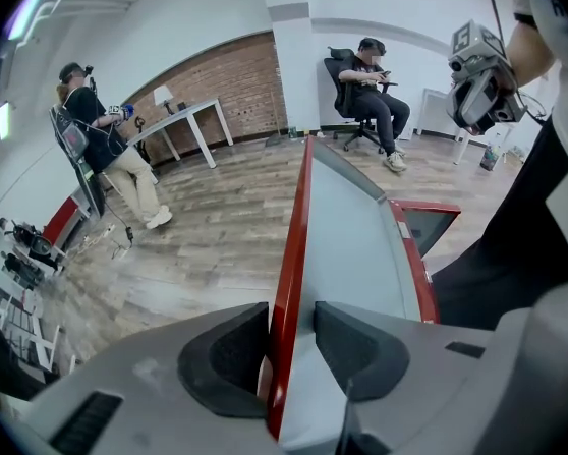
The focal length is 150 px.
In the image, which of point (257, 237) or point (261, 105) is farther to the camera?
point (261, 105)

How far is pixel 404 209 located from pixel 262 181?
1.247 m

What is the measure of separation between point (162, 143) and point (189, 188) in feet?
5.448

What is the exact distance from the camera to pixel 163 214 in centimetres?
123.7

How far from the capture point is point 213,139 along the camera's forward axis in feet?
7.195

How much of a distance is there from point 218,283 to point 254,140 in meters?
2.118

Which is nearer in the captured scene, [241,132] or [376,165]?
[376,165]

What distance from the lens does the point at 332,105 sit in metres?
1.661

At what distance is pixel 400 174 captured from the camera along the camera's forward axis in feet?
3.714

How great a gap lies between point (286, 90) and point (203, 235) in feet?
6.182

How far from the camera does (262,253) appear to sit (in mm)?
876

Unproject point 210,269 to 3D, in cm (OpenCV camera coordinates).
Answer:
(-44.5, 25.0, 86.7)

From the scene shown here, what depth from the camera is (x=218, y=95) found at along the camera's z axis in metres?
1.676

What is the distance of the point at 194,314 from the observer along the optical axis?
0.700m

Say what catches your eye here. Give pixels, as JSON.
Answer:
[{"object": "brick wall", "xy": [209, 81]}, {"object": "chair", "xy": [342, 93]}]

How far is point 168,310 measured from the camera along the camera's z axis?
2.373ft

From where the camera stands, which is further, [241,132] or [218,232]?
[241,132]

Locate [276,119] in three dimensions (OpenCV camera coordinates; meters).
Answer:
(-0.125, -1.554, 1.957)
